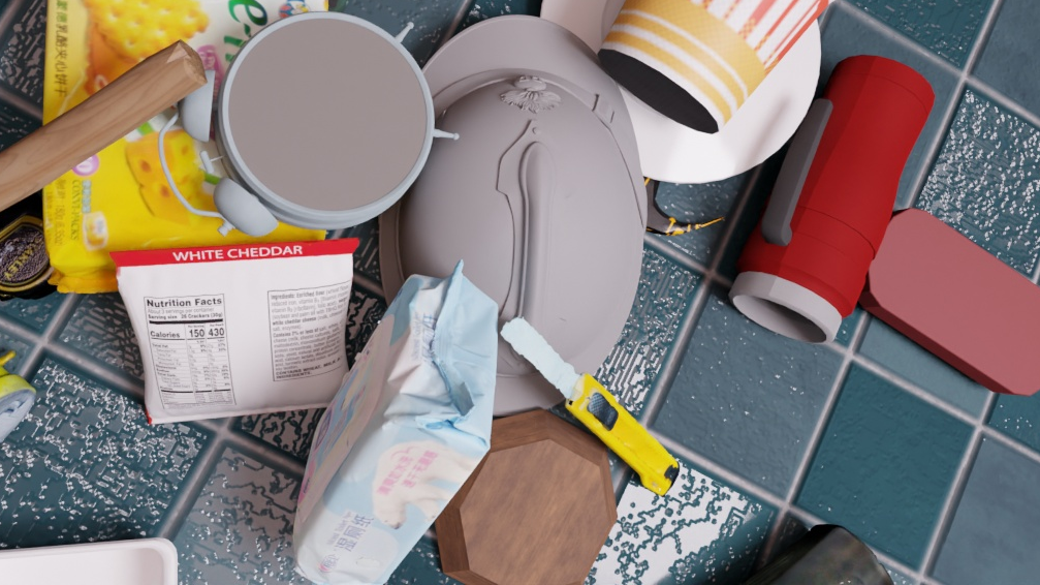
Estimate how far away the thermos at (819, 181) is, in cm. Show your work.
Opposite edges: (892, 60), (775, 332)
Real size across the line of sight: about 21.0 cm
Apparent size = sqrt((892 - 775)^2 + (332 - 60)^2) = 296 px
Focal length: about 950 px
Distance = focal length * real size / apparent size = 950 * 21.0 / 296 = 67.4 cm
